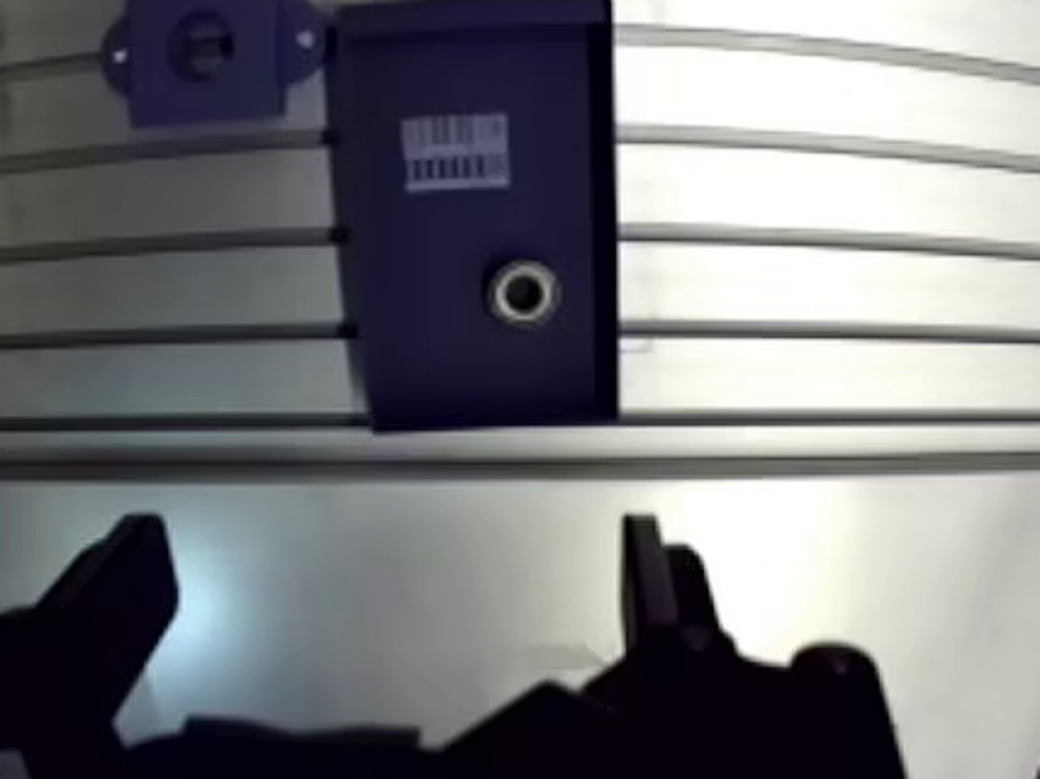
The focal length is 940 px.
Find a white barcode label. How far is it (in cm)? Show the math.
Pixel: (456, 144)
Edges: (405, 155), (507, 150)
Size in the image = sqrt((507 - 405)^2 + (155 - 150)^2) = 102 px
Physical size ≈ 4.9 cm
Depth = focal length * physical size / size in the image = 940 * 4.9 / 102 = 45.2 cm
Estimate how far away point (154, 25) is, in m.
0.384
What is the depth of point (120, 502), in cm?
48.8
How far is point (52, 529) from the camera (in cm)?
49.1
